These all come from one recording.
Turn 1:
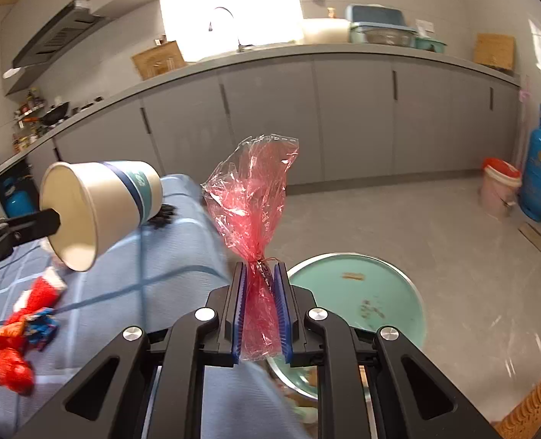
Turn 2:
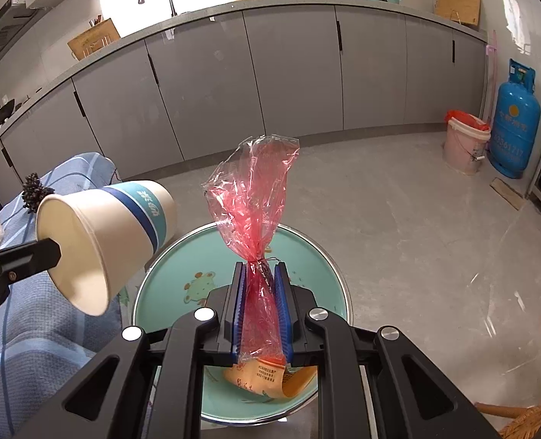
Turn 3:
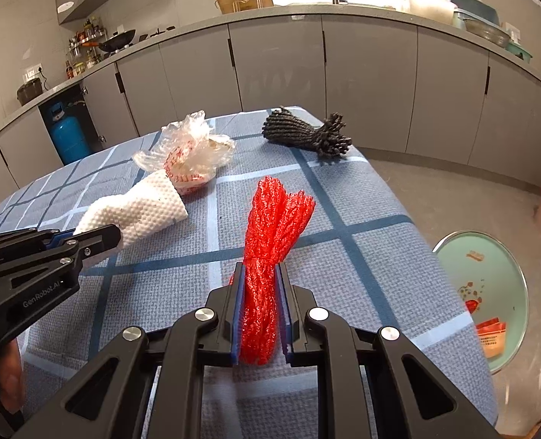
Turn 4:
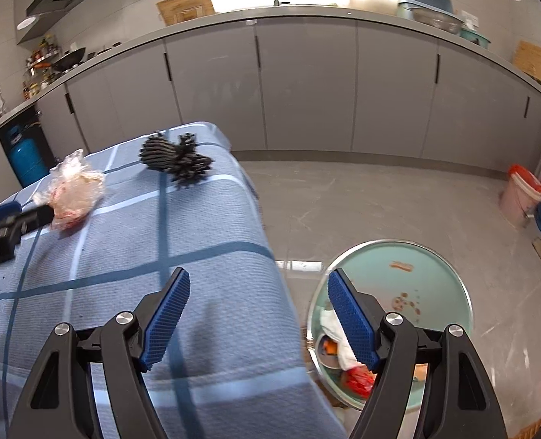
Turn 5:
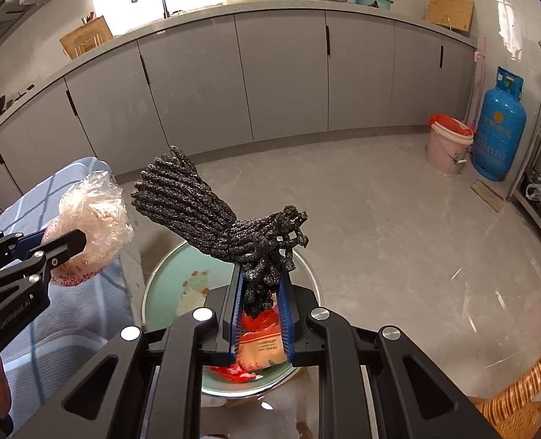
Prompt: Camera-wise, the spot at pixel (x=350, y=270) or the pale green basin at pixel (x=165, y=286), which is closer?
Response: the pale green basin at pixel (x=165, y=286)

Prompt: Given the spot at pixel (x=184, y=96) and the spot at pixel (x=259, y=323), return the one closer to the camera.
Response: The spot at pixel (x=259, y=323) sits closer.

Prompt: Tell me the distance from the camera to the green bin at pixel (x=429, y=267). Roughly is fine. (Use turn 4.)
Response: 27 centimetres.

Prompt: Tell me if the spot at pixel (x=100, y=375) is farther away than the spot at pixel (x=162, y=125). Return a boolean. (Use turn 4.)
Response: false

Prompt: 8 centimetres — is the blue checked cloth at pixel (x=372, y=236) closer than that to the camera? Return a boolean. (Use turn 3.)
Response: false

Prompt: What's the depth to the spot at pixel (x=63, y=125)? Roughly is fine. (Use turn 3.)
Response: I'd estimate 114 centimetres.

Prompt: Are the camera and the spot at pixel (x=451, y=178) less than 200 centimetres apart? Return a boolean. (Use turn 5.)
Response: true

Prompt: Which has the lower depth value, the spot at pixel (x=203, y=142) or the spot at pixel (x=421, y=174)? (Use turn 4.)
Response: It's the spot at pixel (x=203, y=142).

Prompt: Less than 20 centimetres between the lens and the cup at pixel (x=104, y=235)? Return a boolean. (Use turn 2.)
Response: true

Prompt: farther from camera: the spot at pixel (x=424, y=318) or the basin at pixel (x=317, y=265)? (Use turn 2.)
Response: The spot at pixel (x=424, y=318).

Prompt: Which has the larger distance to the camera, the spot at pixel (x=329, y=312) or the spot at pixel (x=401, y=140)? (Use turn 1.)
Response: The spot at pixel (x=401, y=140).

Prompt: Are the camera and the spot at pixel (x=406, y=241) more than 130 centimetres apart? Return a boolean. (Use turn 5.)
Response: false

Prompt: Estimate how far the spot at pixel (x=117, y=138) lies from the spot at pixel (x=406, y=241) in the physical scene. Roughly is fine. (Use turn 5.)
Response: They're about 135 centimetres apart.

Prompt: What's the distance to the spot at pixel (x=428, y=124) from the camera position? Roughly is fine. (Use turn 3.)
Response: About 87 centimetres.

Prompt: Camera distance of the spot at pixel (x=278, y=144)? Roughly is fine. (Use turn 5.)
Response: 118 centimetres, roughly.

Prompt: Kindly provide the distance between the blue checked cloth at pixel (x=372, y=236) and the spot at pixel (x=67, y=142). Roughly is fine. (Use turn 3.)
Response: It comes to 198 centimetres.

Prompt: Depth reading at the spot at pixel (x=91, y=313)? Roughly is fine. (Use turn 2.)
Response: About 9 centimetres from the camera.

